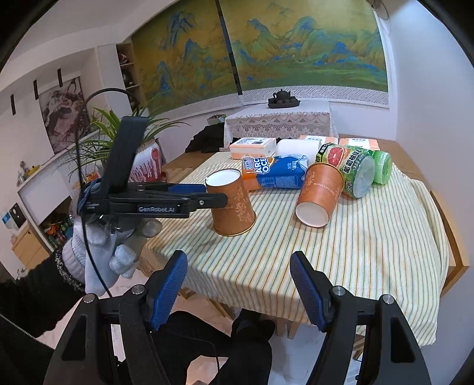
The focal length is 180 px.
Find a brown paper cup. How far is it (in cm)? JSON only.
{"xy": [233, 219], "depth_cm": 27.1}
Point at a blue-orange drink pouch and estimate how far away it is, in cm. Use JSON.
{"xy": [283, 171], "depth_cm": 31.9}
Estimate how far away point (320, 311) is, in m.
0.065
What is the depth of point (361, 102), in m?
1.185
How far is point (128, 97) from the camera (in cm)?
194.1
